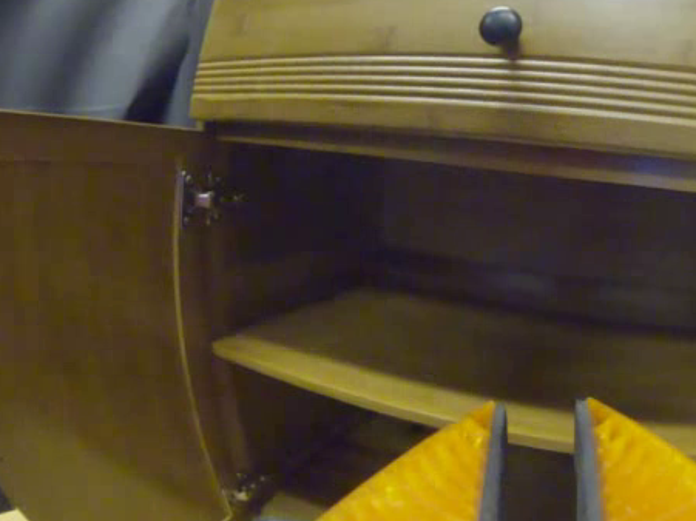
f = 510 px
[request] What's the distance to pixel (x=219, y=80) from the camera position?
A) 39 cm
B) 18 cm
C) 4 cm
D) 9 cm
[reply] A
[request] Can you tell how far pixel (x=266, y=410) is from the camera?
A) 55 cm
B) 31 cm
C) 97 cm
D) 17 cm
[reply] A
[request] I want to know how far pixel (x=687, y=403) is from the camera.
A) 35 cm
B) 21 cm
C) 13 cm
[reply] A
